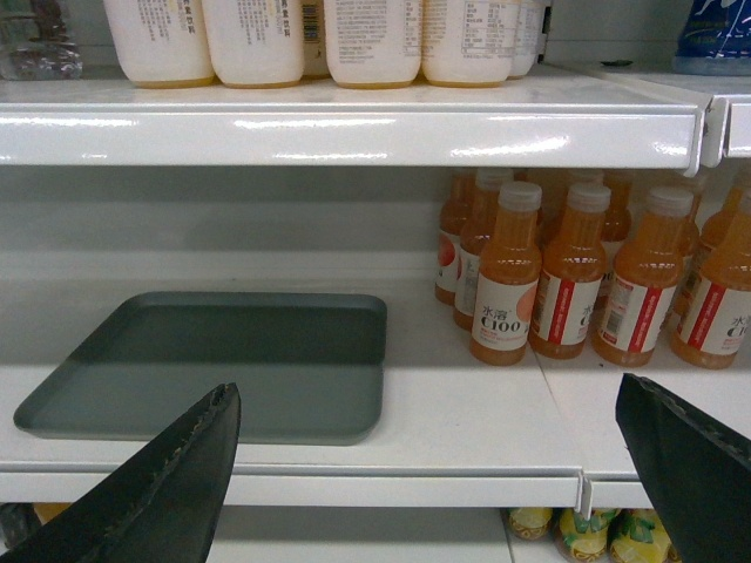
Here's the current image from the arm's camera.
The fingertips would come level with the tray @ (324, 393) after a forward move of 283 millimeters.
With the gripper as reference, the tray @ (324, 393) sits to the left.
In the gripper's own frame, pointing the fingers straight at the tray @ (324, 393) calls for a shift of 74 millimeters left and 260 millimeters down.
